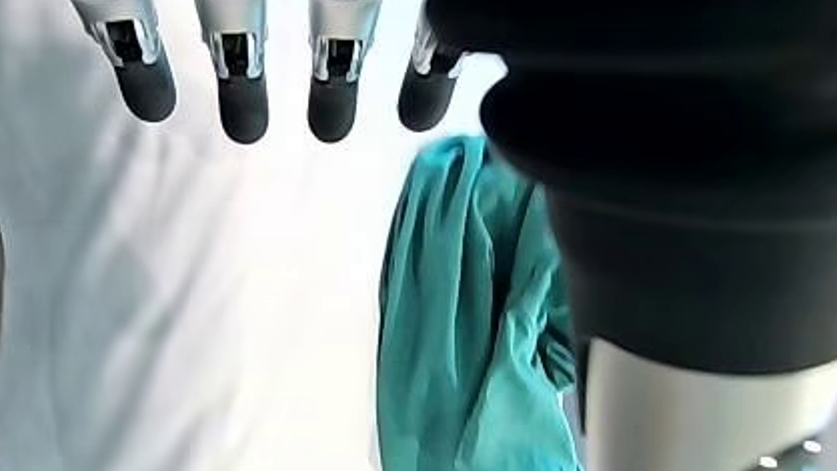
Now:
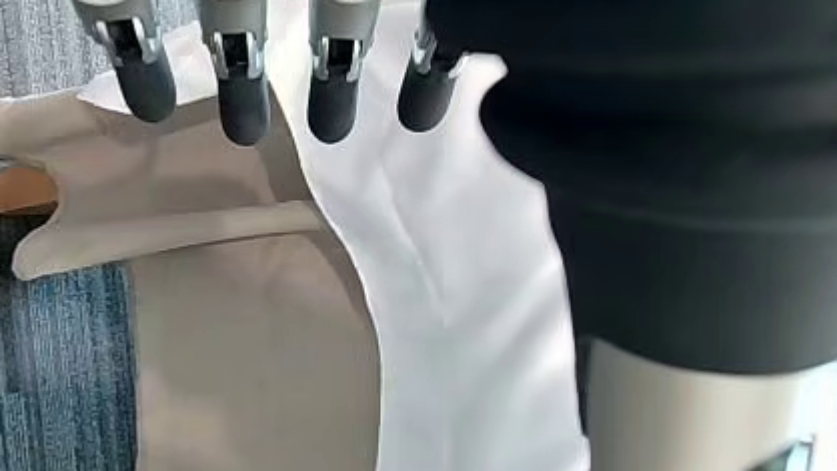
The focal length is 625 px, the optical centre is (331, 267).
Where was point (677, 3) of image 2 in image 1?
on the gripper
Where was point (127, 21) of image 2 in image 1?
on the gripper
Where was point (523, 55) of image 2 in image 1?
on the gripper
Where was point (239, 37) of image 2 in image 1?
on the gripper
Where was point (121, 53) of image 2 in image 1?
on the gripper
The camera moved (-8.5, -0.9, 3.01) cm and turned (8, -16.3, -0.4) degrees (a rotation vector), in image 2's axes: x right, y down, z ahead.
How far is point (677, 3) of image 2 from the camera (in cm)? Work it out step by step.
Match in image 1: it moves with the camera, so can't triangulate
Estimated depth ≈ 4.9 cm
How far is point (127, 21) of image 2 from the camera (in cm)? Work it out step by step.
Match in image 1: it moves with the camera, so can't triangulate
Estimated depth ≈ 13.1 cm
